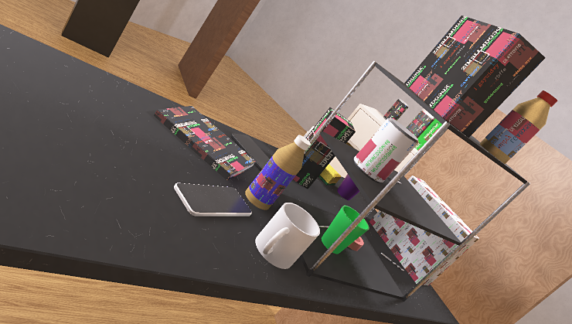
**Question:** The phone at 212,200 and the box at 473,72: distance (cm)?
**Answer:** 47.9

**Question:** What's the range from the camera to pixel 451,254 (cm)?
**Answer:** 86.5

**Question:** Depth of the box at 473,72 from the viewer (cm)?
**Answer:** 67.0

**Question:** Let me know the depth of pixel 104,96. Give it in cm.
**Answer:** 80.6

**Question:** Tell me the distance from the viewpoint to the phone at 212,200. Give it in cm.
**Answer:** 73.5

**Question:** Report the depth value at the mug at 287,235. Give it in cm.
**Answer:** 69.1

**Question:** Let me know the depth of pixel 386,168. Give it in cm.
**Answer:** 79.9

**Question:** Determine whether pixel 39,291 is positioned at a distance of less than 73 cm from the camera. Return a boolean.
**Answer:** False

